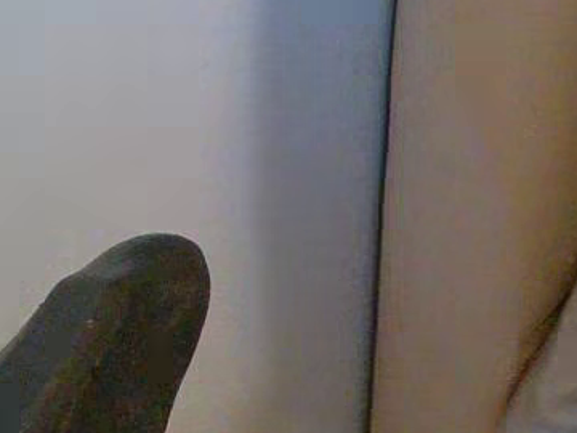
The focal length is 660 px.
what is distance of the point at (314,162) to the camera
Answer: 0.459 m
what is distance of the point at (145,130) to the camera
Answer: 0.356 m
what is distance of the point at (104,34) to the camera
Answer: 0.318 m
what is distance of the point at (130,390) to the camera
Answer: 0.078 m
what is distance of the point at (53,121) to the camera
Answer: 0.318 m
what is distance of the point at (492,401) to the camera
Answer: 0.473 m
